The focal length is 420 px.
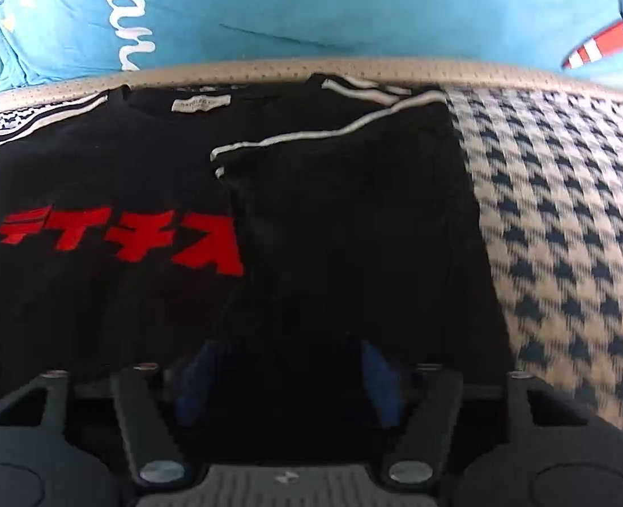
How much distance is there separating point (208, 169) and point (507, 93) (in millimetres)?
239

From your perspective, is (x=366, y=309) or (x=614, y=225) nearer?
(x=366, y=309)

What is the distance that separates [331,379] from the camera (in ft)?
0.52

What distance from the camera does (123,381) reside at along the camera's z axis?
81mm

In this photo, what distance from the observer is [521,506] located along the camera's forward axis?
1.82 inches

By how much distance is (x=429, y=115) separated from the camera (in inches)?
9.44

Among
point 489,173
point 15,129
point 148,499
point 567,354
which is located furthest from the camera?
point 15,129

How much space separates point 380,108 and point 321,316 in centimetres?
15.2

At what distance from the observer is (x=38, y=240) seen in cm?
20.7

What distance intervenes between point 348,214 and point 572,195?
0.459 feet

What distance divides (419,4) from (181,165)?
0.762 feet

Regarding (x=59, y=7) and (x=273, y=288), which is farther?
(x=59, y=7)

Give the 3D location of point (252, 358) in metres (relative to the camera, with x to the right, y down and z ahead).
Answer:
(-0.023, 0.042, 0.166)

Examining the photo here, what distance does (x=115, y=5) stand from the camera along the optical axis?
0.31m

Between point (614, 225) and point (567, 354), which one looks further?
point (614, 225)

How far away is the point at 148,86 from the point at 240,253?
21.0cm

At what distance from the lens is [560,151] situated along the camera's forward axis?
0.24m

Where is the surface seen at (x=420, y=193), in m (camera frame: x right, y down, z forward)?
(0.056, -0.030, 0.209)

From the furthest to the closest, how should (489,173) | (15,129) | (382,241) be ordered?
(15,129), (489,173), (382,241)

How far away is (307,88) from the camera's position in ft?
0.92

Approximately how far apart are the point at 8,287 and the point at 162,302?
9.8 cm

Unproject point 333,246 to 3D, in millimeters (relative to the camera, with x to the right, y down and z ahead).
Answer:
(10, -3, 195)

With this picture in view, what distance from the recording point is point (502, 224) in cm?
20.7
